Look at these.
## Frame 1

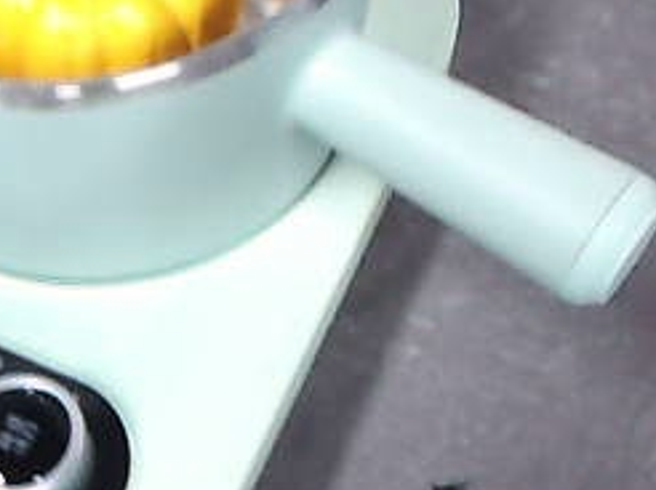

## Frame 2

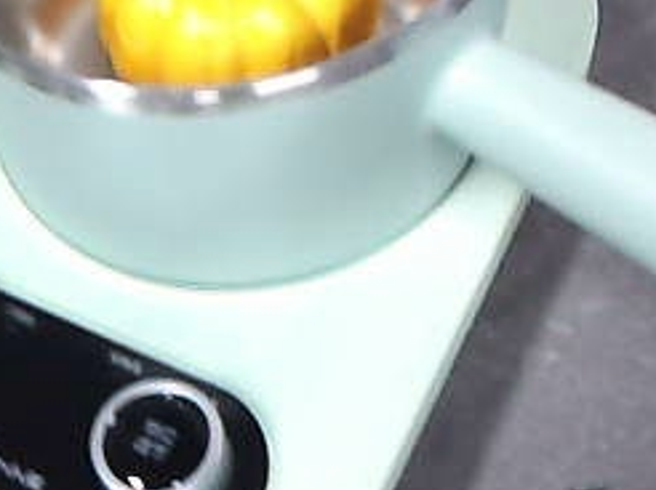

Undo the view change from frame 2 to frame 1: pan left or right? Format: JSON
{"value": "left"}
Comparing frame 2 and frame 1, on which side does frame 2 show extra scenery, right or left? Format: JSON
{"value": "left"}
